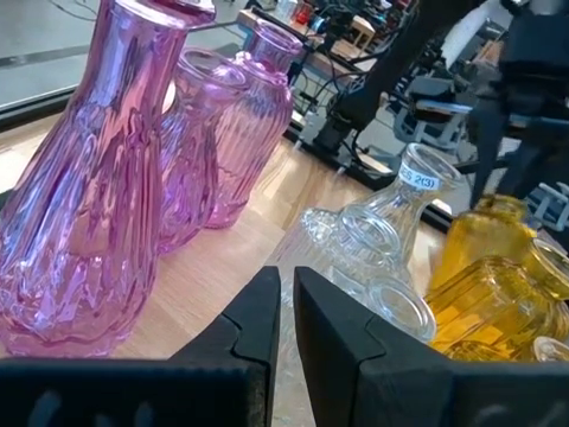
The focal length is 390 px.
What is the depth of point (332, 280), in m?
0.162
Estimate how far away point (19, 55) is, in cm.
225.9
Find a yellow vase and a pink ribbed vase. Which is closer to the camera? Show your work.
Yellow vase: pixel (498, 211), depth: about 29.6 cm
Pink ribbed vase: pixel (209, 78), depth: about 17.4 cm
Compare the depths: 17.4 < 29.6
Closer to the camera: pink ribbed vase
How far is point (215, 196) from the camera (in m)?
0.221
